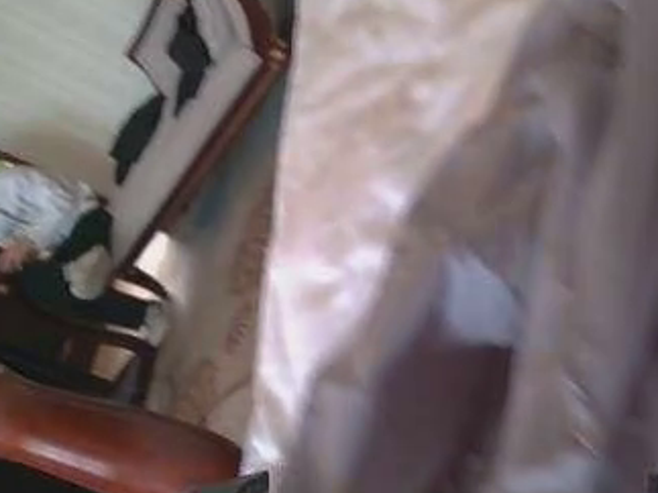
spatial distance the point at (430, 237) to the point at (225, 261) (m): 3.11
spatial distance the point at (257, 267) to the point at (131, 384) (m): 1.10
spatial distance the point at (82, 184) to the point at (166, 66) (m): 0.78
